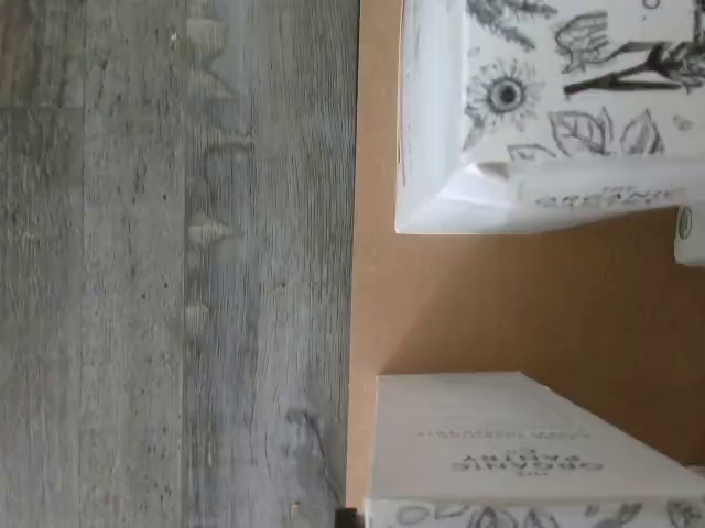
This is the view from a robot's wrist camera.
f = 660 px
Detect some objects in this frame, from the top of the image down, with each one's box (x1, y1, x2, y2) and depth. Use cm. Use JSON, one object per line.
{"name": "brown cardboard sheet", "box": [347, 0, 705, 507], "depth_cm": 30.3}
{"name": "white printed box", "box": [395, 0, 705, 233], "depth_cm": 11.9}
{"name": "white printed box", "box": [365, 373, 705, 528], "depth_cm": 15.1}

